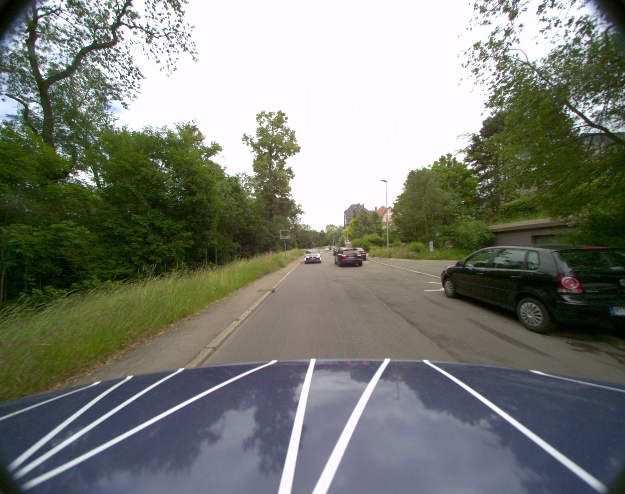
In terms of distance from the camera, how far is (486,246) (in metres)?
20.8

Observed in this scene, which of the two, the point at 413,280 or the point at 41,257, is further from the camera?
the point at 41,257

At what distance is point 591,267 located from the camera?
3654mm

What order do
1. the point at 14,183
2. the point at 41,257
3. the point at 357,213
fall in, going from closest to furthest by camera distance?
the point at 14,183
the point at 41,257
the point at 357,213

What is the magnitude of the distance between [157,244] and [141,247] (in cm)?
113

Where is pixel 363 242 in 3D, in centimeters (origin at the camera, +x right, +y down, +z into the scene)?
(932, -138, 4157)

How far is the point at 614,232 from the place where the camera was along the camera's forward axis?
635cm

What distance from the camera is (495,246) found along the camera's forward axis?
69.5 ft

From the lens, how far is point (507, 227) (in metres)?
19.4

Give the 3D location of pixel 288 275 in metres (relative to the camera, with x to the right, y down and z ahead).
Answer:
(-1.50, 1.55, 13.16)

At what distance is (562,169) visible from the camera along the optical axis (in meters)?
6.82

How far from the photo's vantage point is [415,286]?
27.2 feet

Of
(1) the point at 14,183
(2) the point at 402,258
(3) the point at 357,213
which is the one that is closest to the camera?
(1) the point at 14,183

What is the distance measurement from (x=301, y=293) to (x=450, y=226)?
21412 millimetres

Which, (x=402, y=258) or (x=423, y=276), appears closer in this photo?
(x=423, y=276)

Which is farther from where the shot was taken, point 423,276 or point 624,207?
point 423,276

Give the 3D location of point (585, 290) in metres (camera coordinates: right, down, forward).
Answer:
(3.98, 0.60, 3.21)

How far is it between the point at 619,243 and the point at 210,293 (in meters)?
11.4

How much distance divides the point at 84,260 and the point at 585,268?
18194 millimetres

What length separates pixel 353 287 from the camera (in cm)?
871

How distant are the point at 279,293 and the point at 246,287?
1.98m

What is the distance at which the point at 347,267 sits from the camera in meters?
16.4

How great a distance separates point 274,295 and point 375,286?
3944mm
